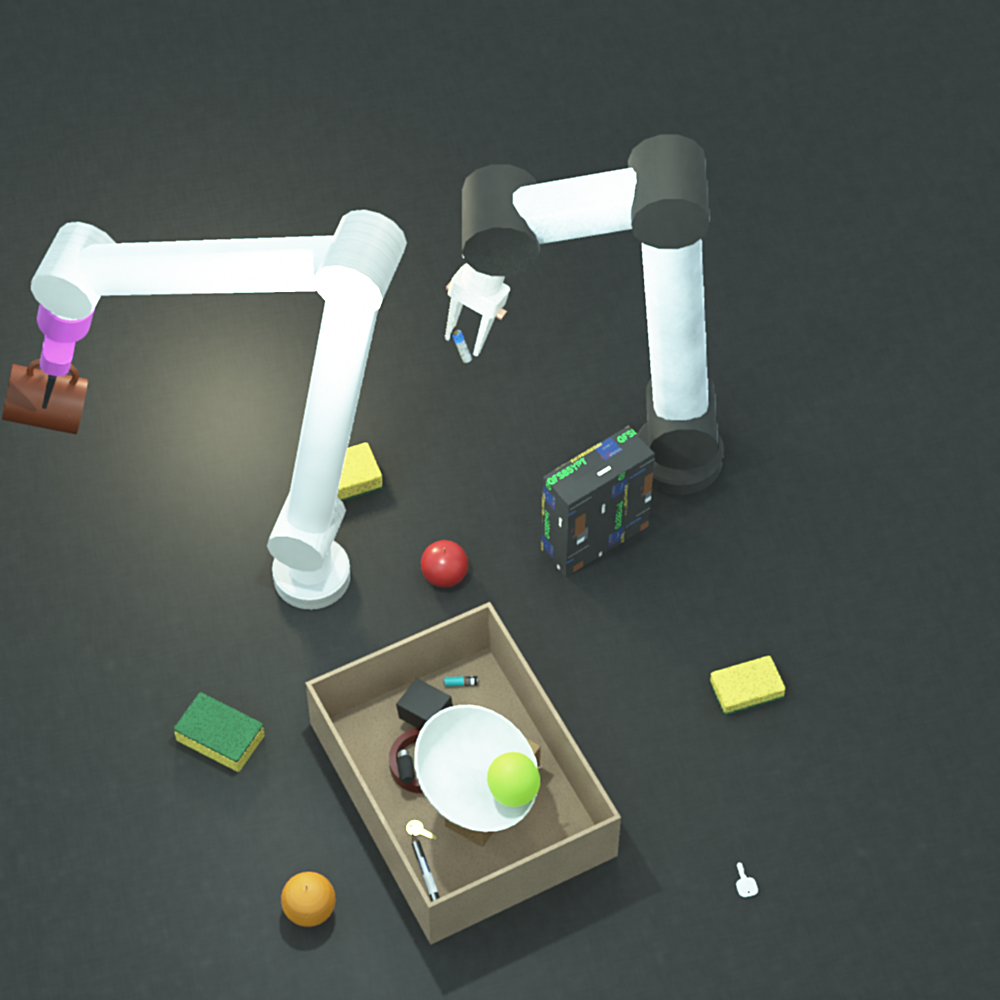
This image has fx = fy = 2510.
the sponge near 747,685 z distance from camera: 3.73 metres
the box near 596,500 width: 0.21 metres
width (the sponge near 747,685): 0.07 metres
